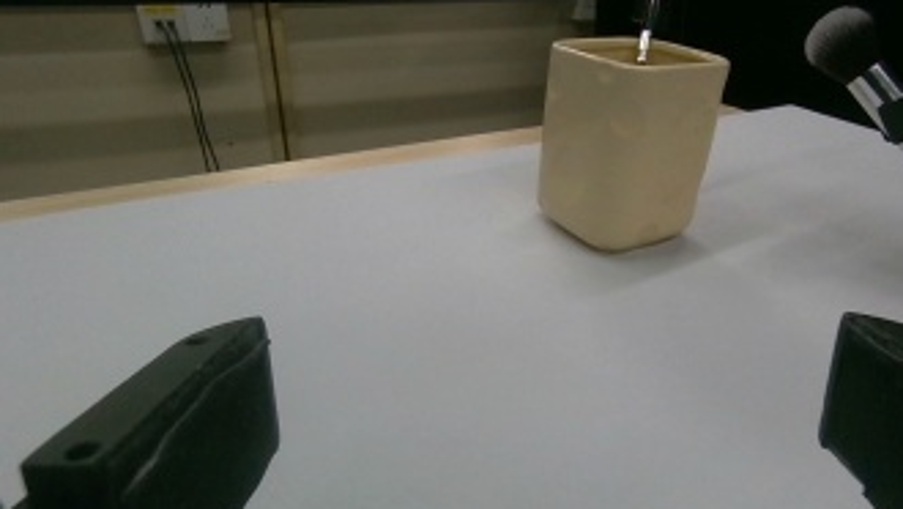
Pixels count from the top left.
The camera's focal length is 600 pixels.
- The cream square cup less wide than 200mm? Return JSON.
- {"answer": true}
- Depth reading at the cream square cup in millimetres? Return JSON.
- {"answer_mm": 309}
